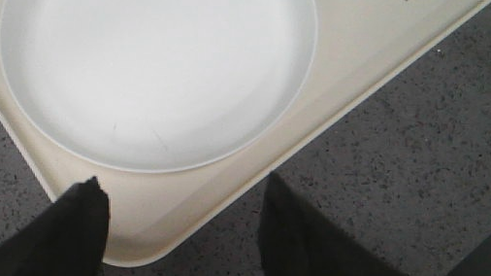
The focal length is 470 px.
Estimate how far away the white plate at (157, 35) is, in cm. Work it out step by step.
Actual size: about 18.4 cm
Edge pixels: (0, 34), (315, 34)
Apparent size = 315 - 0 = 315 px
Depth = focal length * actual size / apparent size = 470 * 18.4 / 315 = 27.5 cm
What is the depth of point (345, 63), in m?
0.282
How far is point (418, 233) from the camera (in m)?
0.245
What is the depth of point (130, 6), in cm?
30.3
